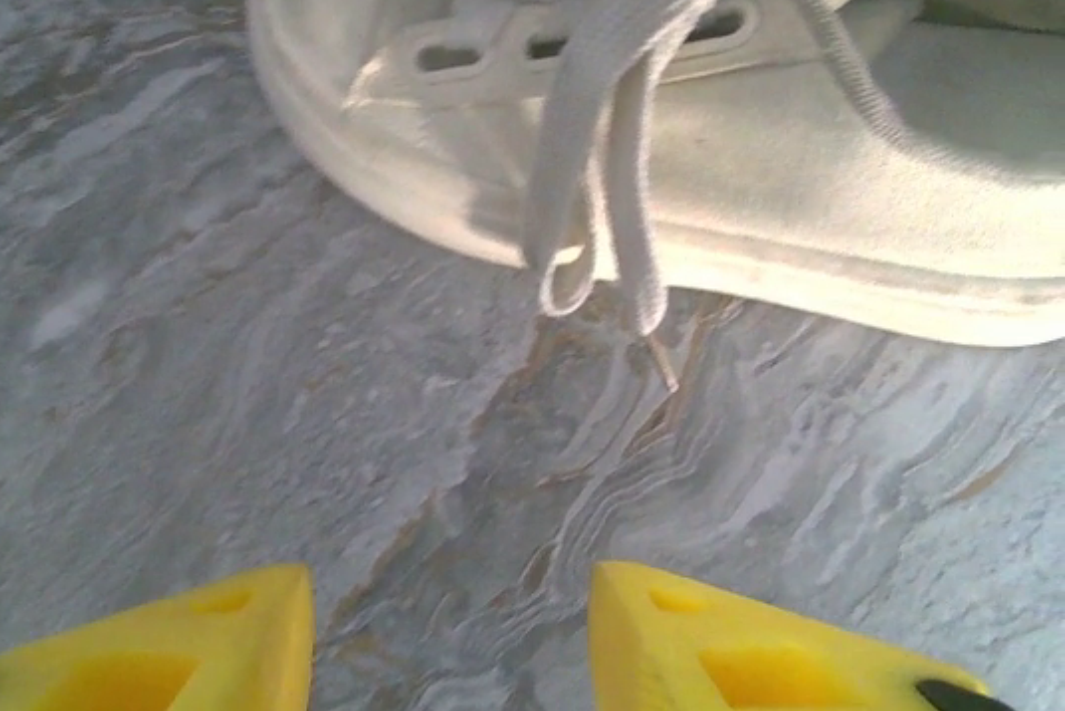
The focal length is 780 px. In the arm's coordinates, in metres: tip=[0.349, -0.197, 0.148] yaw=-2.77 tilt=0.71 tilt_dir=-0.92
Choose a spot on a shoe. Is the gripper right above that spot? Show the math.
Shoe: pixel (833, 64)
Going straight down, the gripper lands at: (558, 547)
Offset right in the picture ≈ 0.064 m
Offset up in the picture ≈ 0.092 m
Picture right, in the arm's axes = (cos(yaw), sin(yaw)) = (cos(-2.77), sin(-2.77)) = (-0.932, -0.363)
Picture up, in the arm's axes = (-sin(yaw), cos(yaw)) = (0.363, -0.932)
Move = offset right · picture right + offset up · picture up = 0.064 · (-0.932, -0.363) + 0.092 · (0.363, -0.932) = (-0.026, -0.109) m
Target = tip + move = (0.349, -0.197) + (-0.026, -0.109) = (0.323, -0.306) m
Length of the move = √((-0.026)² + (-0.109)²) = 0.112 m
Lined up (within 0.02 m)? 0.112 ≥ 0.02, so no
